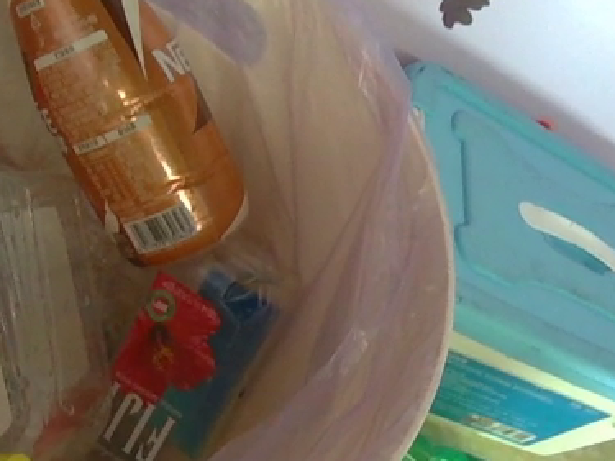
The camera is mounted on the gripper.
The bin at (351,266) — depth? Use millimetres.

217 millimetres

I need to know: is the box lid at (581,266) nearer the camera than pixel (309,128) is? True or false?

false

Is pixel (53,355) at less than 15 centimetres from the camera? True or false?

false

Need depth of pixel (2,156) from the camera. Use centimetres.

34.2 centimetres

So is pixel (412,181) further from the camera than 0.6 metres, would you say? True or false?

false

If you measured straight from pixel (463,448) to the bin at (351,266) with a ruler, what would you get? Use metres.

0.411 metres

